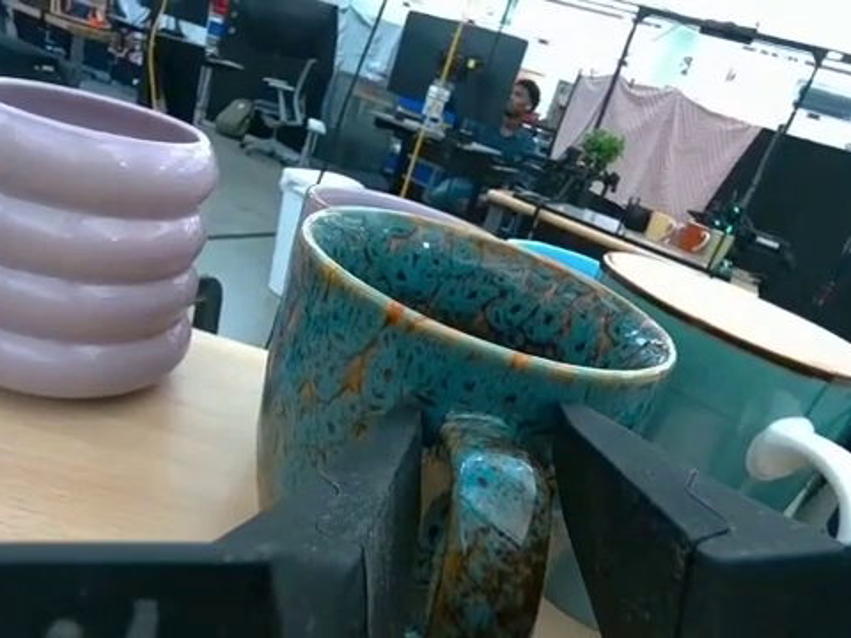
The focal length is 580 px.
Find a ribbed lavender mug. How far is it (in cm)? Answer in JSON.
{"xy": [78, 186], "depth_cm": 19.2}
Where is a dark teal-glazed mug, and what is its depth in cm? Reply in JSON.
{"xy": [382, 268], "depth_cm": 17.2}
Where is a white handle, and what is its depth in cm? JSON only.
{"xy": [788, 449], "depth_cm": 15.8}
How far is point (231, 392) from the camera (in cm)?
26.9
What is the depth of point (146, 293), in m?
0.222
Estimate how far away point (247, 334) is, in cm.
252.2
